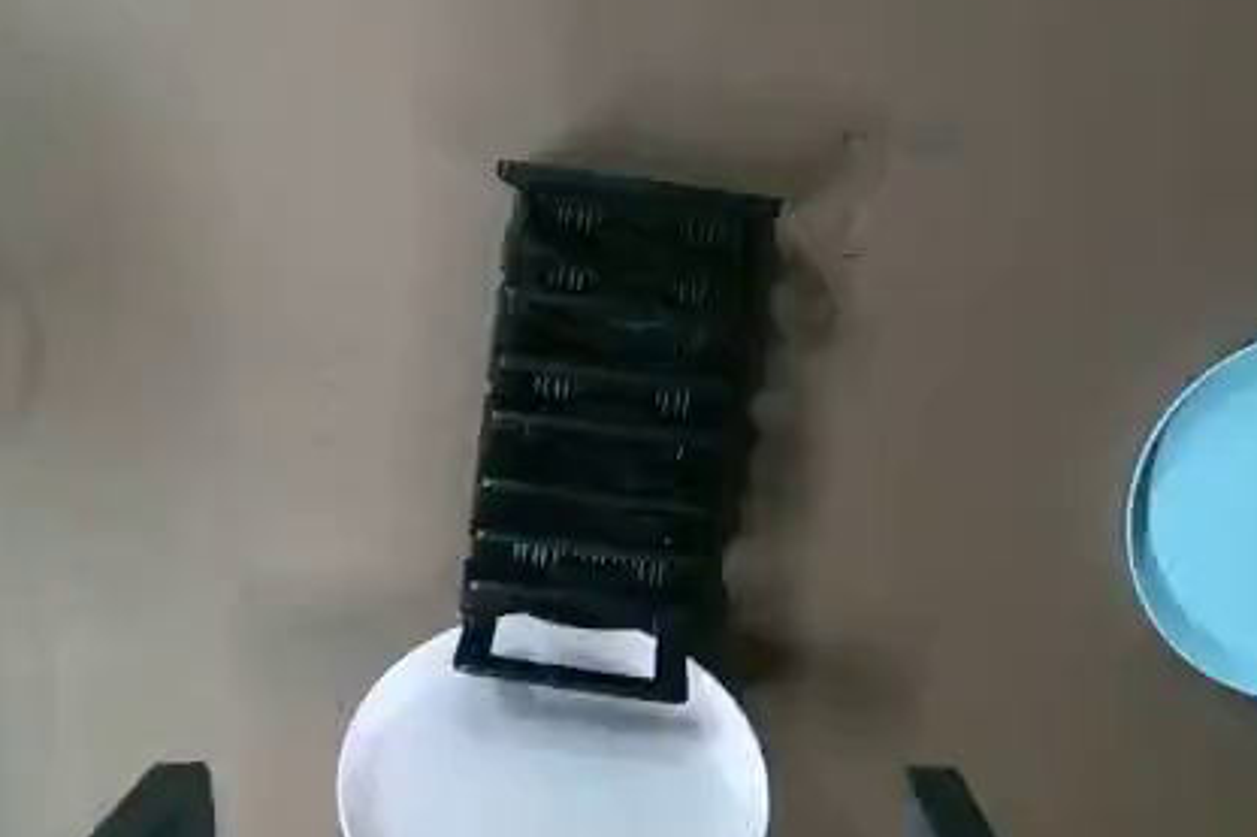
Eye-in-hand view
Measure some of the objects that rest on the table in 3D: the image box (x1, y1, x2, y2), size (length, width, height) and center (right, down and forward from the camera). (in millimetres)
1. black plastic dish rack: [456, 163, 780, 704], [234, 125, 60], [-4, 8, 550] mm

